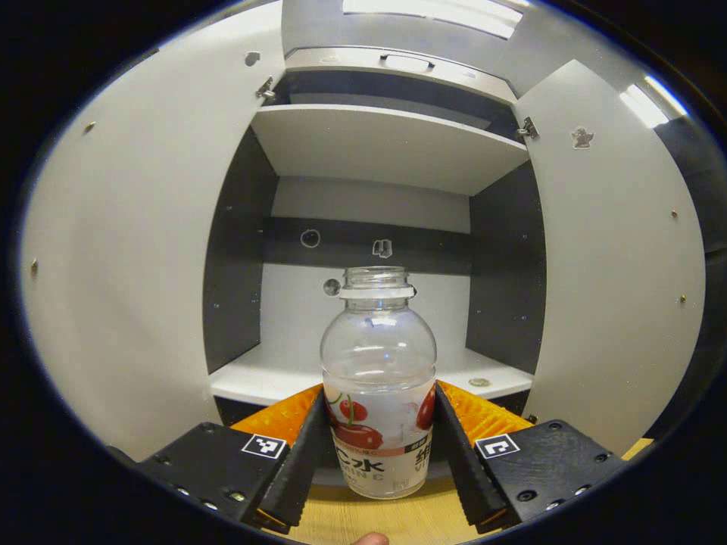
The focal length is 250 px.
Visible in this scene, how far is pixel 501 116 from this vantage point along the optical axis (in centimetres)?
34.3

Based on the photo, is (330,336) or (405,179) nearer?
(330,336)

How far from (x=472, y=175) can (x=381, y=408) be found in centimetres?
48.9

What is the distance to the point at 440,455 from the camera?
0.282 ft

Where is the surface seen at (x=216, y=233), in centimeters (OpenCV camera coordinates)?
(-18.1, -5.4, 25.4)

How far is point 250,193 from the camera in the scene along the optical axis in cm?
35.1

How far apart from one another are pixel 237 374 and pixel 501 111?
719 mm

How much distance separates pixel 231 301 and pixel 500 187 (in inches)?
21.18

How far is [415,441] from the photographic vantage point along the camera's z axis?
0.307 feet

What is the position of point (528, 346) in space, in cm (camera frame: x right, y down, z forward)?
(25.3, 13.1, 29.6)

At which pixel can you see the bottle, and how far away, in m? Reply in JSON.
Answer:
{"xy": [379, 378], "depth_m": 0.094}

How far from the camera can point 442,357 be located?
0.452 metres

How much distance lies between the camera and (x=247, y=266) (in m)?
0.387

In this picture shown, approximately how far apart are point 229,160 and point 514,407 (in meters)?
0.578

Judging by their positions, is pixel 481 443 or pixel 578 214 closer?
pixel 481 443

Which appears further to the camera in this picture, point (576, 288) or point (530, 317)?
point (530, 317)

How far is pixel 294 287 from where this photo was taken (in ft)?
1.581

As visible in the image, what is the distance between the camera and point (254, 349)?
17.14 inches
